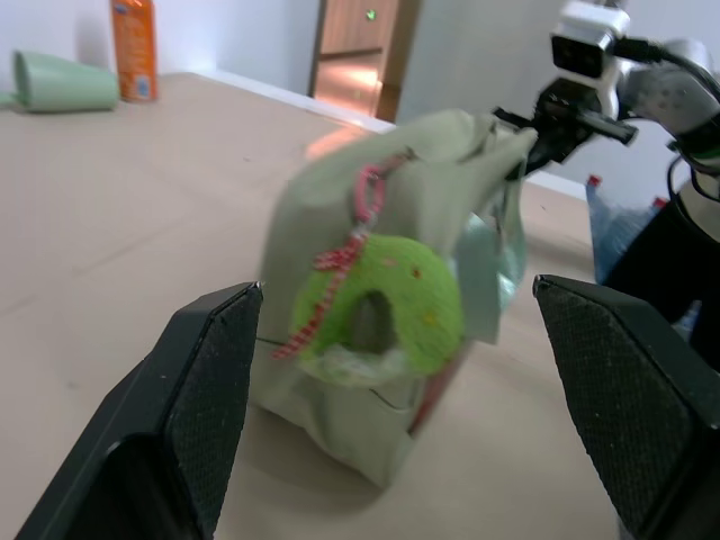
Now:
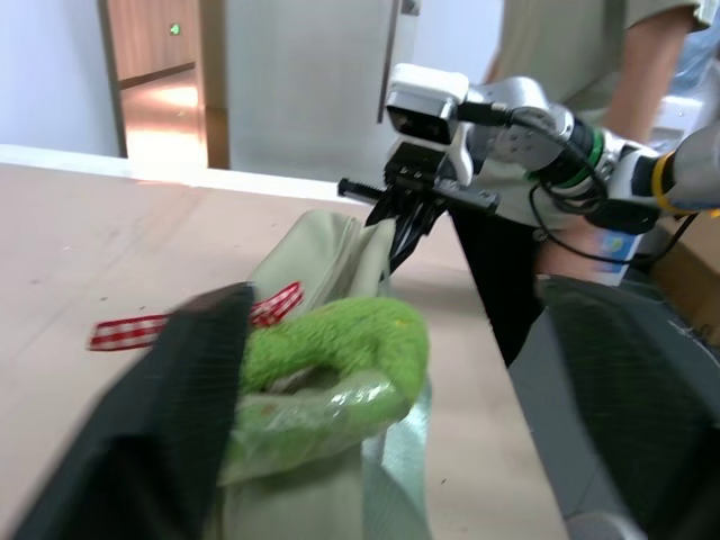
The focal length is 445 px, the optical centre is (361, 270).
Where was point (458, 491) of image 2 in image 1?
[520, 367]
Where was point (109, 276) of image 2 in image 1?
[290, 170]
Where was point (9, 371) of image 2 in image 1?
[220, 203]
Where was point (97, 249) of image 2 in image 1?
[284, 152]
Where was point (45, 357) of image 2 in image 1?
[242, 202]
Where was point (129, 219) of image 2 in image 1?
[310, 140]
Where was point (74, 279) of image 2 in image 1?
[267, 165]
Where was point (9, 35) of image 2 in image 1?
out of view
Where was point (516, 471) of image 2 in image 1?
hidden
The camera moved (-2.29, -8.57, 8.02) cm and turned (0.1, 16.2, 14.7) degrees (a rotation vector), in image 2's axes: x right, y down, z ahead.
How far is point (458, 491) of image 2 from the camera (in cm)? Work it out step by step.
Match in image 1: (520, 367)
Lens distortion: small
Corrected for the turn = (520, 367) rotated by (-0.1, -16.2, -14.7) degrees = (407, 336)
Parallax in y = 336 − 491 = -155 px
Pixels from centre = 336 − 270 = 66 px
Depth = (focal length × move down − pixels from centre × move ahead) ÷ parallax = (445 × (-8.57) − 66 × 8.02) ÷ (-155) = (-3813.65 − 529.32) ÷ (-155) = -4342.97 ÷ (-155) = 28.0 cm
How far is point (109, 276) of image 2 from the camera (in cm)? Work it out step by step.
Match in image 1: (290, 170)
Lens distortion: small
Corrected for the turn = (290, 170) rotated by (-0.1, -16.2, -14.7) degrees = (126, 201)
Parallax in y = 201 − 276 = -75 px
Pixels from centre = 201 − 270 = -69 px
Depth = (focal length × move down − pixels from centre × move ahead) ÷ parallax = (445 × (-8.57) − (-69) × 8.02) ÷ (-75) = (-3813.65 − (-553.38)) ÷ (-75) = -3260.27 ÷ (-75) = 43.5 cm
